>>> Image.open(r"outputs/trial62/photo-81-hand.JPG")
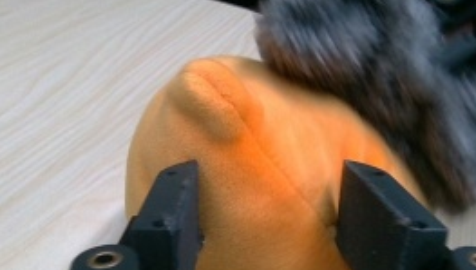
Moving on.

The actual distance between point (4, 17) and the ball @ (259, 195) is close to 0.400m.
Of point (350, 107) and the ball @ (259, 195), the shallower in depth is the ball @ (259, 195).
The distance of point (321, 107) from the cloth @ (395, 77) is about 0.032m.
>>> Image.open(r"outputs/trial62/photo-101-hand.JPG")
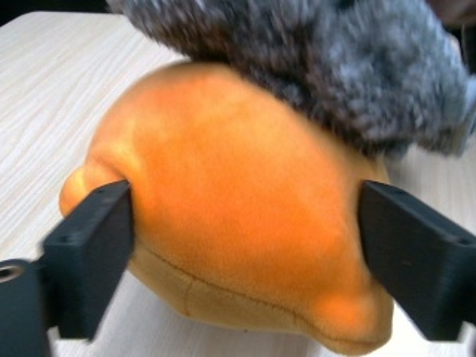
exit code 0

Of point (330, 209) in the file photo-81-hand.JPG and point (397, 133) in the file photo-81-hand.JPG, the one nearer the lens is point (330, 209) in the file photo-81-hand.JPG.
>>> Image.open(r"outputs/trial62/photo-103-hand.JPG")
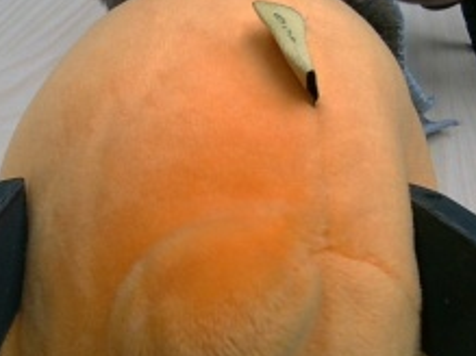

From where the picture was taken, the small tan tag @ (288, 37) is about 0.080m away.
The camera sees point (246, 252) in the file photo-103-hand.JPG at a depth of 0.069m.
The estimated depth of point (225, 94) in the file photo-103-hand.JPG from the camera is 0.079m.
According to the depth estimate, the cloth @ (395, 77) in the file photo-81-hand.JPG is 0.125m from the camera.
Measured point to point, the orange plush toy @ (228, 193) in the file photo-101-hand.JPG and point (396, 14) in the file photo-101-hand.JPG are 0.069m apart.
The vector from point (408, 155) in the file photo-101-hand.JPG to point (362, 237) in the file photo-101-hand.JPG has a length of 0.168m.
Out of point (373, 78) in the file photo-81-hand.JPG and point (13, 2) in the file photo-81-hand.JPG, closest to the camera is point (373, 78) in the file photo-81-hand.JPG.
